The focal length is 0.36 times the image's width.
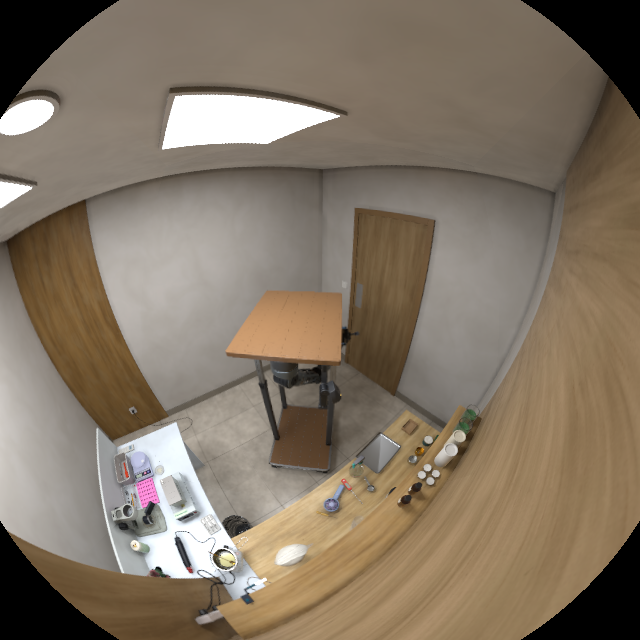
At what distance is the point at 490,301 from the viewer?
57.37 inches

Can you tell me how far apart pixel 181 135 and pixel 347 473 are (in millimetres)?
1947

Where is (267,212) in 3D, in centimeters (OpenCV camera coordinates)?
(-54.9, -112.3, 215.6)

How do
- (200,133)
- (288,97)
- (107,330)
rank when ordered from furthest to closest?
(107,330) → (200,133) → (288,97)

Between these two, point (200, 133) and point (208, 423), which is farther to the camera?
point (208, 423)

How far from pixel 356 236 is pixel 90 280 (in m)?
2.656

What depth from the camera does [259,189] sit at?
198.1 cm

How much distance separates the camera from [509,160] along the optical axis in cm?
64.5

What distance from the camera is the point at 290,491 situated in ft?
5.449

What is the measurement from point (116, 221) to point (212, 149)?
1.118 metres

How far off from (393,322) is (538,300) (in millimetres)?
1549

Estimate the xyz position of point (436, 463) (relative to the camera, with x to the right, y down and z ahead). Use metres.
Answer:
(0.521, 0.642, 0.784)

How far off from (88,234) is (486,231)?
3.155 m

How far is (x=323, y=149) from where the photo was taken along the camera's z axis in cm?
124.7

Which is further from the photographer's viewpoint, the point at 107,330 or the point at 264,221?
the point at 264,221

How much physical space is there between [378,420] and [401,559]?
2.161m

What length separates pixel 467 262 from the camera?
59.78 inches

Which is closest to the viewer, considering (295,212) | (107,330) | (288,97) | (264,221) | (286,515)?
(288,97)

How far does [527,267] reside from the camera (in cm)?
112.7

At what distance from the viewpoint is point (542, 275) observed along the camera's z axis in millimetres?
926

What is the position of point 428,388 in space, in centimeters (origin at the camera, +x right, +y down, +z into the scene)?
(119.0, 75.1, 222.8)

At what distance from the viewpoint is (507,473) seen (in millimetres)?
244

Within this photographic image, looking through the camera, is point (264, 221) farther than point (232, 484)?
Yes
